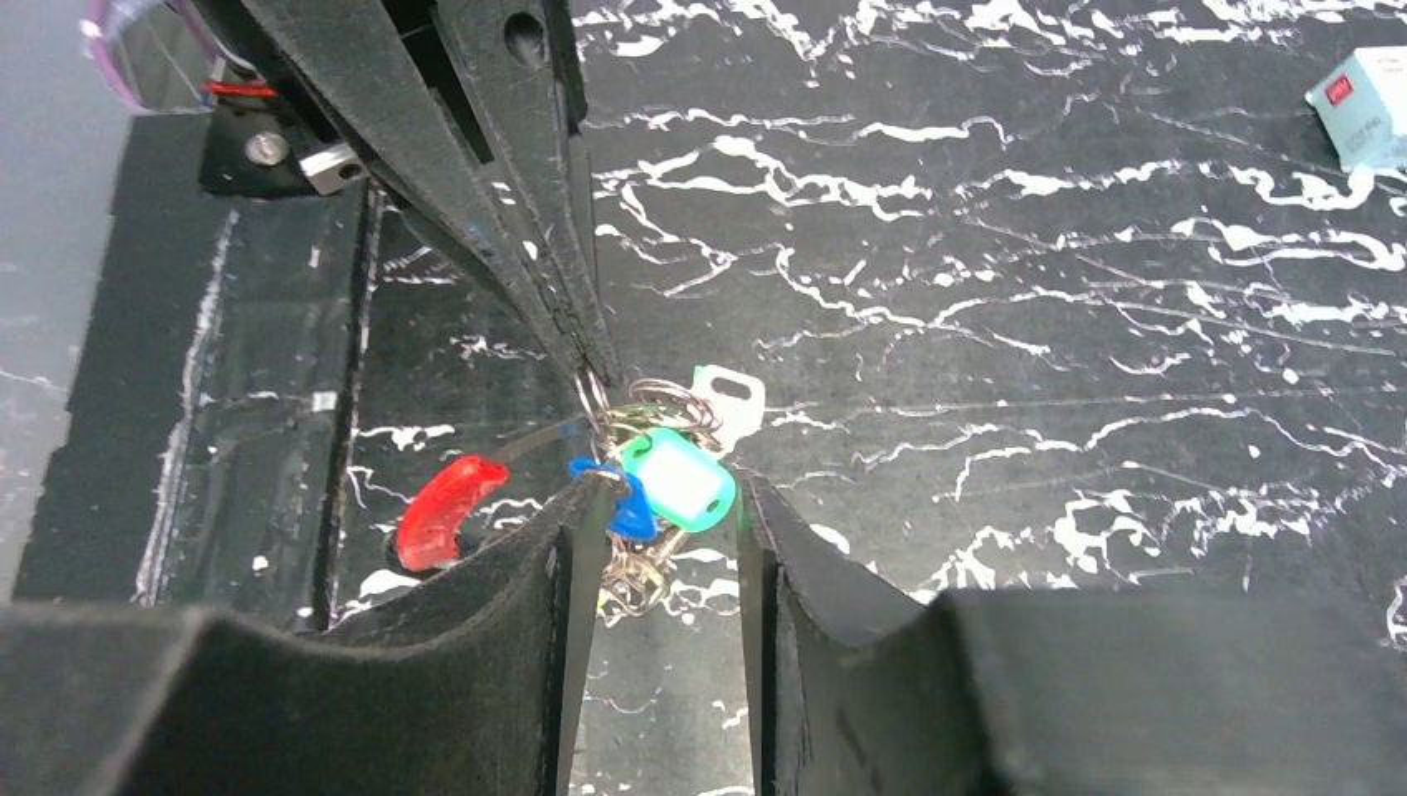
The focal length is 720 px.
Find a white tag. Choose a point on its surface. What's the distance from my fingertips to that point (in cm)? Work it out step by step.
Where the fingertips would meet: pixel (666, 490), depth ≈ 14.9 cm
White tag: pixel (740, 405), depth ≈ 33.0 cm
Forward = object depth - fingertip depth = 33.0 - 14.9 = 18.1 cm
Right of the fingertips ≈ 2.4 cm
Down from the fingertips ≈ -1.8 cm
Distance = √(forward² + right² + down²) = √(18.1² + 2.4² + (-1.8)²) = 18.3 cm
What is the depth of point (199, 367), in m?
0.328
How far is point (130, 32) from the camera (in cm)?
40.3
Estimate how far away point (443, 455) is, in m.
0.317
